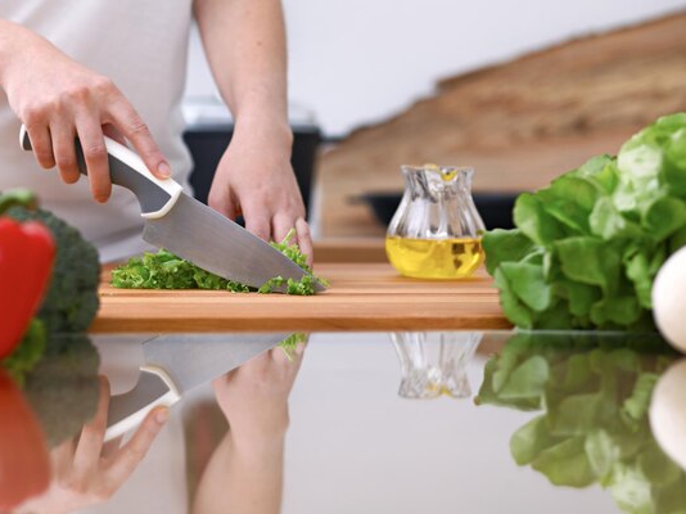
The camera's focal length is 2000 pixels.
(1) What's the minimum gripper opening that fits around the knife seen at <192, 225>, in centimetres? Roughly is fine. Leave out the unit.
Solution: 5
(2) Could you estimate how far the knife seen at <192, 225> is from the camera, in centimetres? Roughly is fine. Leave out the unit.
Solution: 166
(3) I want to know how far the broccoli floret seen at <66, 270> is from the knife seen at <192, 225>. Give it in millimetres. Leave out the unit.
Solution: 288
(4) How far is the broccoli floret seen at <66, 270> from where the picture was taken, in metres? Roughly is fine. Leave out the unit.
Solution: 1.38
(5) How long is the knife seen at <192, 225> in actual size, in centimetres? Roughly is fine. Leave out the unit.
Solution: 29
